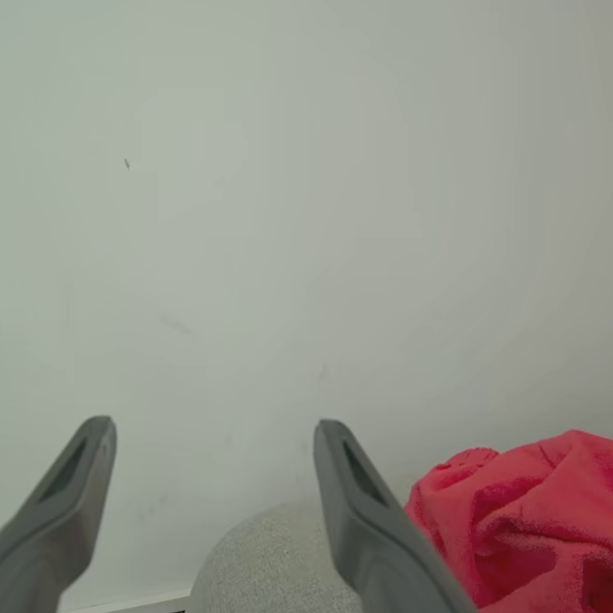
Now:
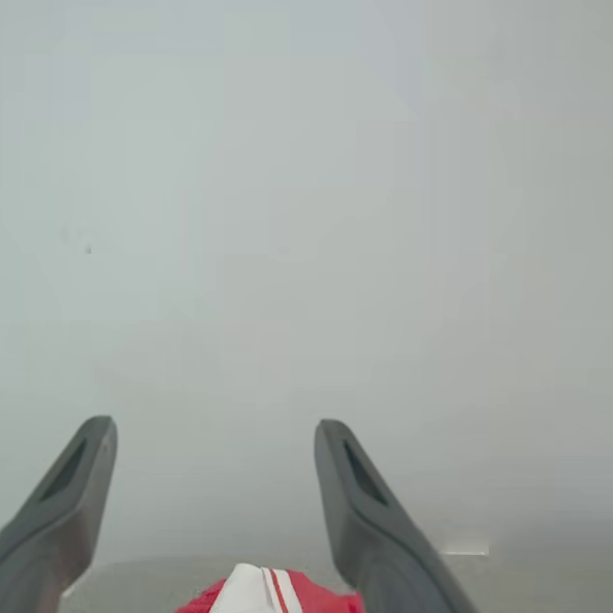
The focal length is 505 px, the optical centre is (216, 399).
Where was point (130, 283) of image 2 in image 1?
[109, 177]
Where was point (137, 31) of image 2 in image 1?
out of view
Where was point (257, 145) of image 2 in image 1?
out of view
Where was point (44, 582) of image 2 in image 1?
on the gripper
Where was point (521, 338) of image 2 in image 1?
[561, 165]
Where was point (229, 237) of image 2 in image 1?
[215, 97]
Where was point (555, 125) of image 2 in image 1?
out of view
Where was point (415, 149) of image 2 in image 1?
out of view
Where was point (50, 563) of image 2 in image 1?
on the gripper
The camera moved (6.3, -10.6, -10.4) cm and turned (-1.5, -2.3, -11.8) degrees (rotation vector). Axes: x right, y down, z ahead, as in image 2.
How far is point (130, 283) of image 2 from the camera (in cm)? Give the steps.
Match in image 1: (109, 177)
Lens distortion: small
With the camera's turn undone = (109, 177) rotated by (1.5, 2.3, 11.8) degrees = (178, 147)
Parallax in y = 147 − 283 = -136 px
Pixels from centre = 147 − 399 = -252 px
Depth = (focal length × move down − pixels from centre × move ahead) ÷ parallax = (505 × (-10.6) − (-252) × (-10.4)) ÷ (-136) = (-5353 − 2620.8) ÷ (-136) = -7973.8 ÷ (-136) = 58.6 cm
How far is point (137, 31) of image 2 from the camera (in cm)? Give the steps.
Match in image 1: out of view, so can't triangulate
Depth by eye ≈ 48.4 cm
